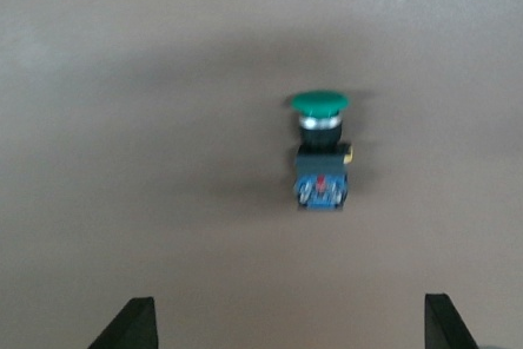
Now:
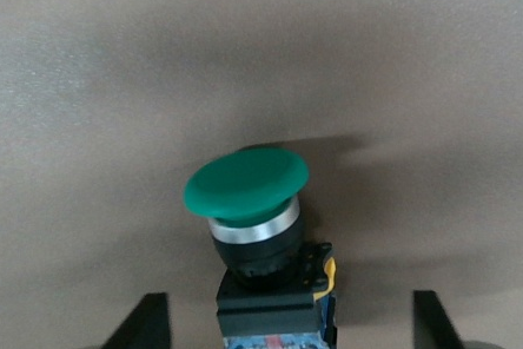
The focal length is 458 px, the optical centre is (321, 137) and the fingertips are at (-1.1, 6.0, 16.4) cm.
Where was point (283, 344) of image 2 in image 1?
[325, 181]
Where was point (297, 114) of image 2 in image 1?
[343, 78]
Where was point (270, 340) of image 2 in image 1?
[319, 178]
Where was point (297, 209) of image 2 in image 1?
[340, 119]
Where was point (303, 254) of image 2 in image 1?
[337, 145]
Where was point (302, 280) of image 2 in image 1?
[338, 152]
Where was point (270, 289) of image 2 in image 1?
[323, 152]
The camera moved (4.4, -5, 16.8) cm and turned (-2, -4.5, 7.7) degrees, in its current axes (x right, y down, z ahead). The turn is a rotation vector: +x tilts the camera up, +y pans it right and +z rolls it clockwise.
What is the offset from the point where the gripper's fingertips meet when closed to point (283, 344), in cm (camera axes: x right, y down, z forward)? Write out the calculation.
In image 1: (325, 181)
Lens distortion: small
Corrected for the turn = (325, 181) rotated by (2, 4.5, -7.7) degrees = (366, 162)
Parallax in y = 162 - 344 = -182 px
Pixels from centre = 162 - 137 = 25 px
Depth = (focal length × move down - pixels from centre × move ahead) / parallax = (458 × (-5) - 25 × 16.8) / (-182) = (-2290 - 420) / (-182) = -2710 / (-182) = 14.9 cm
Right of the camera = (x - centre x) × depth / focal length = (283 - 321) × 14.9 / 458 = -1.2 cm
Down from the camera = (y - centre y) × depth / focal length = (344 - 137) × 14.9 / 458 = 6.7 cm
Offset = (right, down, depth) - fingertips = (-1.2, 6.7, 14.9) - (-1.1, 6.0, 16.4) = (-0.1, 0.7, -1.5) cm
If I closed now, would that point be between the fingertips? yes
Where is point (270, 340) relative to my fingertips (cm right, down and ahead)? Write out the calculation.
In image 1: (319, 178)
Lens distortion: small
Corrected for the turn = (319, 178) rotated by (2, 4.5, -7.7) degrees = (359, 160)
Parallax in y = 160 - 340 = -180 px
Pixels from centre = 160 - 137 = 23 px
Depth = (focal length × move down - pixels from centre × move ahead) / parallax = (458 × (-5) - 23 × 16.8) / (-180) = (-2290 - 386.4) / (-180) = -2676.4 / (-180) = 14.9 cm
Right of the camera = (x - centre x) × depth / focal length = (270 - 321) × 14.9 / 458 = -1.7 cm
Down from the camera = (y - centre y) × depth / focal length = (340 - 137) × 14.9 / 458 = 6.6 cm
Offset = (right, down, depth) - fingertips = (-1.7, 6.6, 14.9) - (-1.1, 6.0, 16.4) = (-0.6, 0.6, -1.5) cm
If I closed now, would that point be between the fingertips? yes
